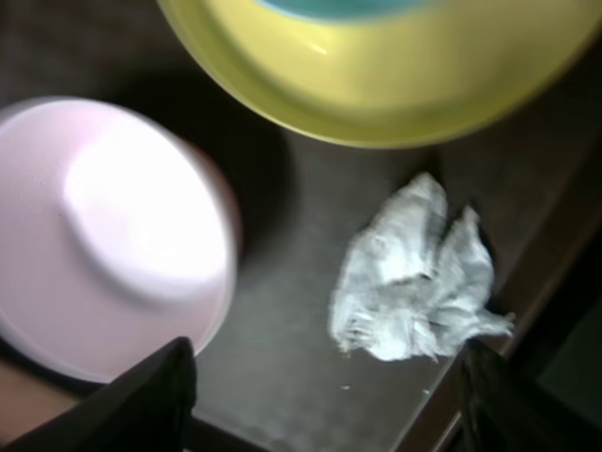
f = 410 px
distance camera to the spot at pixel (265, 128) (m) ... 0.190
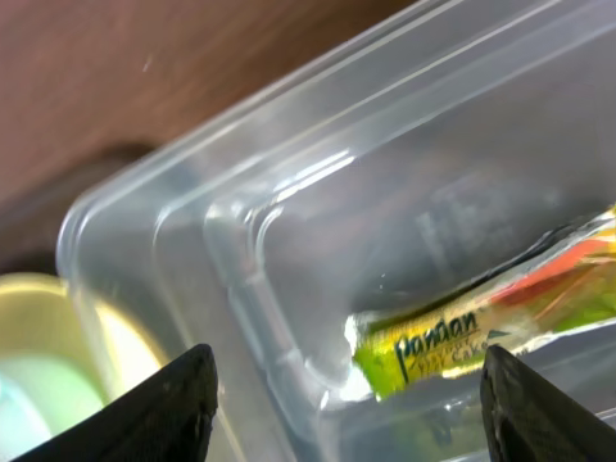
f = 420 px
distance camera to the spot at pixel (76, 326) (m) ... 0.251
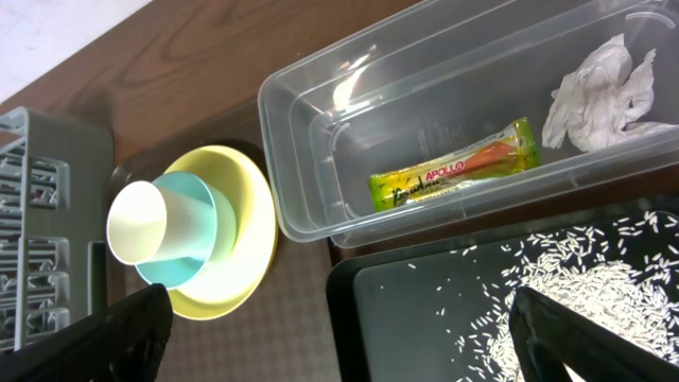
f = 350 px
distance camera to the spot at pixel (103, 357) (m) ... 0.066
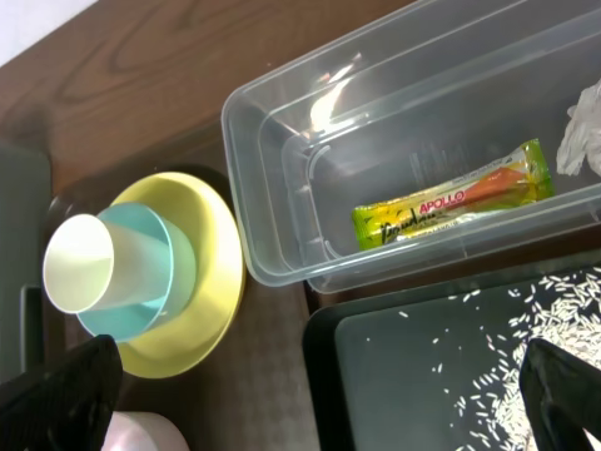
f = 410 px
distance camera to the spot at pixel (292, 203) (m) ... 0.339
